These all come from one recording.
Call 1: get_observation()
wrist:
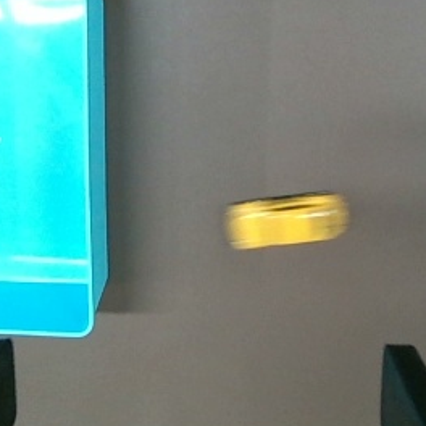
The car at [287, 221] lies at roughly 0.627 meters from the camera.
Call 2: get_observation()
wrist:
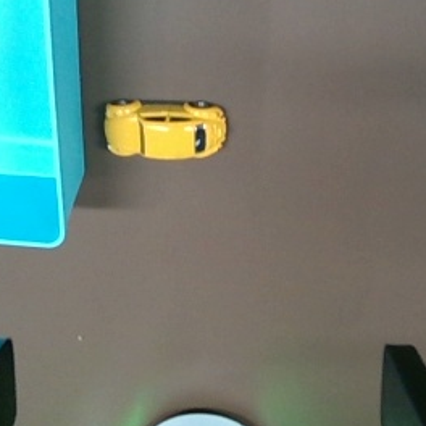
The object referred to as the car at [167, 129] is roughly 0.107 meters long.
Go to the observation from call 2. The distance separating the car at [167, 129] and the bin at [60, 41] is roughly 0.122 meters.
